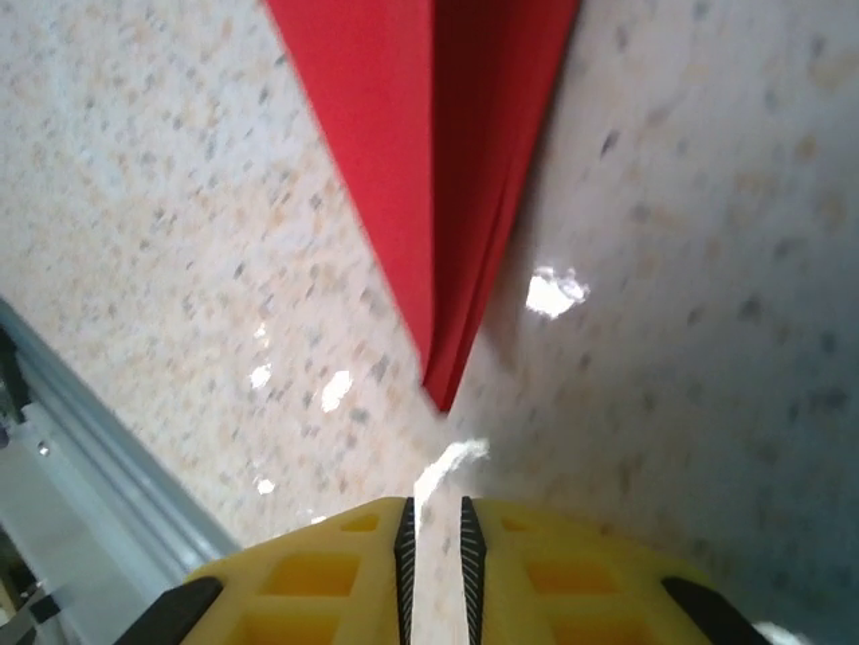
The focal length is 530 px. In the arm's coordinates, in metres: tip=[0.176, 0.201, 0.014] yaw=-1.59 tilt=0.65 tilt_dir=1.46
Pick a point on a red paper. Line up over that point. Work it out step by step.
Red paper: at (427, 90)
Spot straight below the gripper: (470, 493)
Error right in the image ≈ -0.003 m
Error up in the image ≈ 0.071 m
Image right, in the arm's axes = (cos(yaw), sin(yaw)) = (cos(-1.59), sin(-1.59)) = (-0.019, -1.000)
Image up, in the arm's axes = (-sin(yaw), cos(yaw)) = (1.000, -0.019)
Move = error right × image right + error up × image up = -0.003 × (-0.019, -1.000) + 0.071 × (1.000, -0.019) = (0.071, 0.002) m
Target = tip + move = (0.176, 0.201) + (0.071, 0.002) = (0.247, 0.203) m
Distance to move = √(0.071² + 0.002²) = 0.071 m
Already lined up (within 0.02 m)? 0.071 ≥ 0.02, so no
